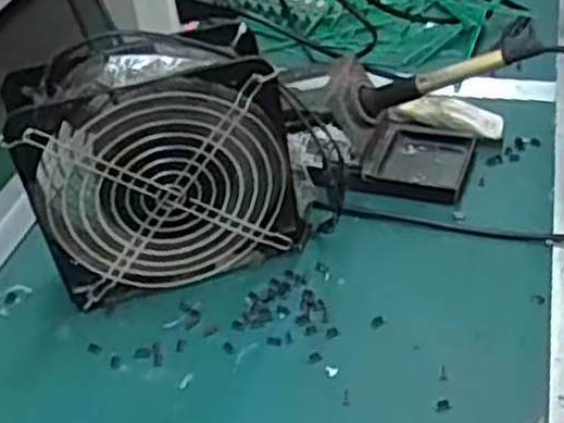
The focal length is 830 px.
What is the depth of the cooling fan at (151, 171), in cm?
51.6
